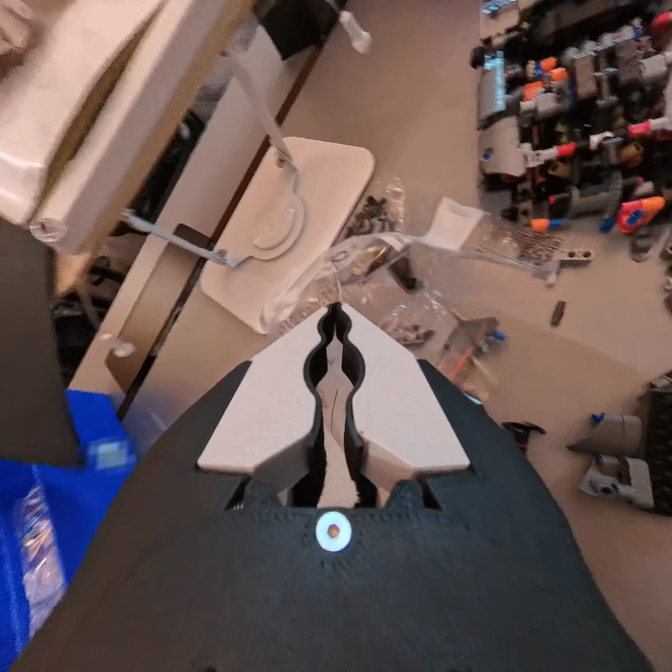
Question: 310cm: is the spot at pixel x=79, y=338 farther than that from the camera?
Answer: No.

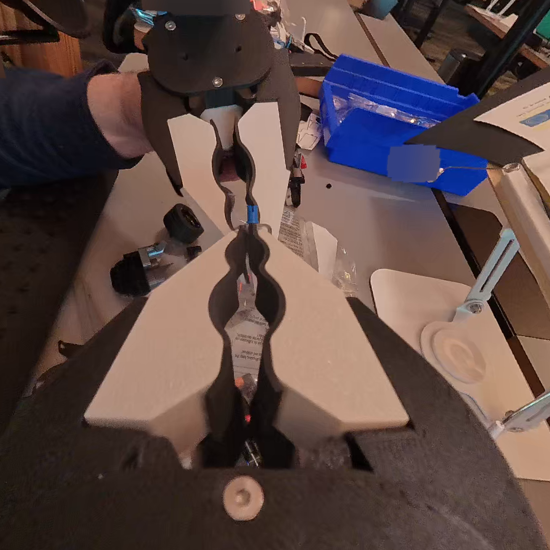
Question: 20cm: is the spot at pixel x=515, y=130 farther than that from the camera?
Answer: Yes.

